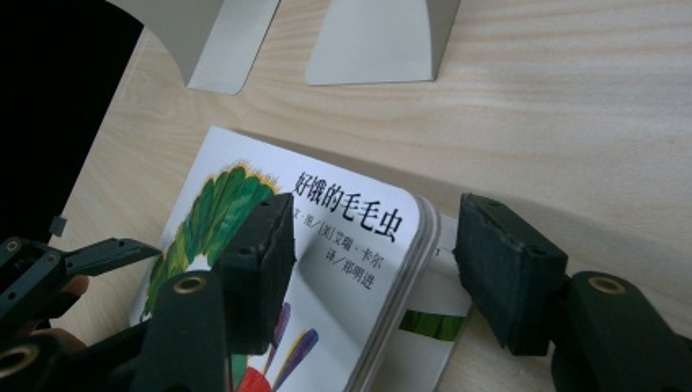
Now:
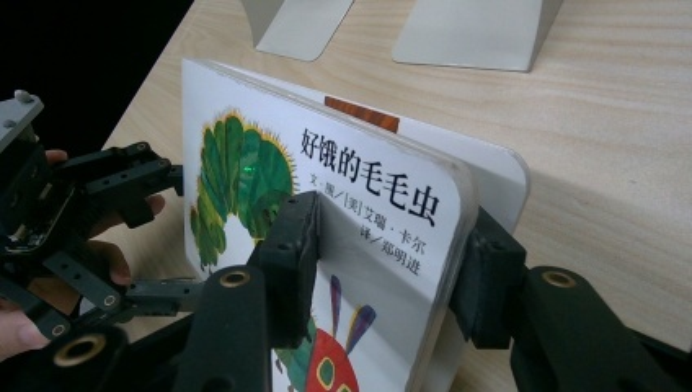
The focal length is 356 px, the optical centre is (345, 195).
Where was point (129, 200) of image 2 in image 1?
moved
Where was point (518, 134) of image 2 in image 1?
[429, 153]
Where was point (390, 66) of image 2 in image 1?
[305, 90]
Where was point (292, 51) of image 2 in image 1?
[219, 85]
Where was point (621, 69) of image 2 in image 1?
[525, 66]
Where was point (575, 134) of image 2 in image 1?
[485, 147]
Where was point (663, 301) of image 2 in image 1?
hidden
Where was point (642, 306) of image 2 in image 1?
hidden
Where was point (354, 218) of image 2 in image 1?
moved
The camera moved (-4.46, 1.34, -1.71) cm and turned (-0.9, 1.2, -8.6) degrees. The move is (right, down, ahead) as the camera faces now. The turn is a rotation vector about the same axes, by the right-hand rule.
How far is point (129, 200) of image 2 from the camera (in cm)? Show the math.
Match in image 1: it moved, so can't triangulate
Estimated depth ≈ 22.4 cm
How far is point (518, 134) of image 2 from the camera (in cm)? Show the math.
Match in image 1: (429, 153)
Lens distortion: small
With the camera's turn undone = (429, 153) rotated by (0.9, -1.2, 8.6) degrees = (427, 160)
Shift in x = 427 - 518 = -91 px
Pixels from centre = 427 - 345 = 82 px
Depth = (focal length × move right - pixels from centre × move ahead) / shift = (356 × (-4.46) - 82 × (-1.71)) / (-91) = (-1587.76 - (-140.22)) / (-91) = -1447.54 / (-91) = 15.9 cm
